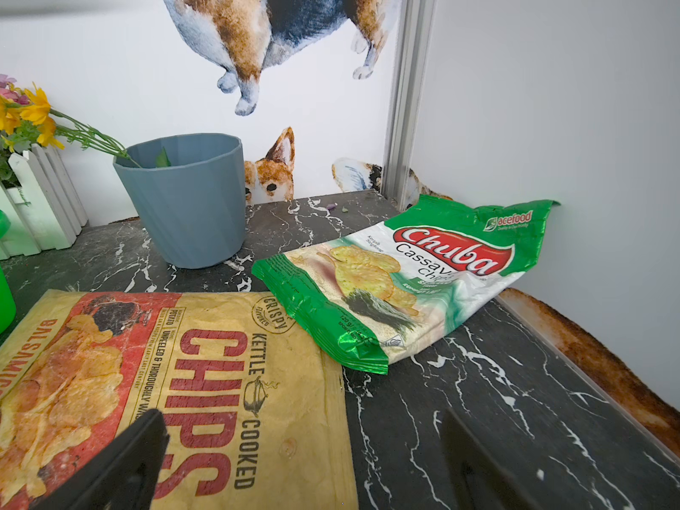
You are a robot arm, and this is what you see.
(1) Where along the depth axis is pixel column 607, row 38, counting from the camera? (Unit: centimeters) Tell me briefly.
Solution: Depth: 25.1 centimetres.
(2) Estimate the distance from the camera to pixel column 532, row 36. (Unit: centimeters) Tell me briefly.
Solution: 30.6 centimetres or so.
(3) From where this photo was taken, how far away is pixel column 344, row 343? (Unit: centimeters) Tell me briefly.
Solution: 22.4 centimetres, roughly.
